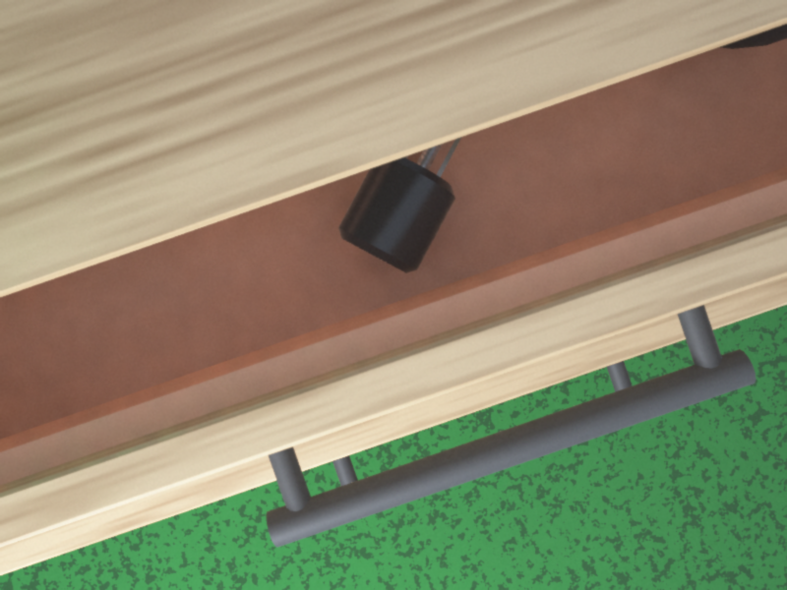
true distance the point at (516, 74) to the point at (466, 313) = 2.4 inches
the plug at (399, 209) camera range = 9.5 inches
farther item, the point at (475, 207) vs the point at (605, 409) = The point at (475, 207)
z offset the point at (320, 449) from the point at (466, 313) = 3.7 inches
